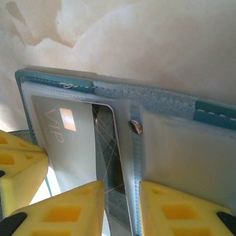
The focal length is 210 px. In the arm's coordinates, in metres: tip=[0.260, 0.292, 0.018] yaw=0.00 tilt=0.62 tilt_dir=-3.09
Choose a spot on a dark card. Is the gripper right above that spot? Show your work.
Dark card: pixel (108, 142)
Where the gripper would land: (127, 184)
Offset right in the picture ≈ -0.011 m
Offset up in the picture ≈ 0.019 m
Picture right, in the arm's axes = (cos(yaw), sin(yaw)) = (cos(0.00), sin(0.00)) = (1.000, 0.000)
Picture up, in the arm's axes = (-sin(yaw), cos(yaw)) = (0.000, 1.000)
Move = offset right × picture right + offset up × picture up = -0.011 × (1.000, 0.000) + 0.019 × (0.000, 1.000) = (-0.011, 0.019) m
New position = tip + move = (0.260, 0.292) + (-0.011, 0.019) = (0.249, 0.311) m
Length of the move = √((-0.011)² + 0.019²) = 0.022 m
Lined up (within 0.02 m)? 0.022 ≥ 0.02, so no
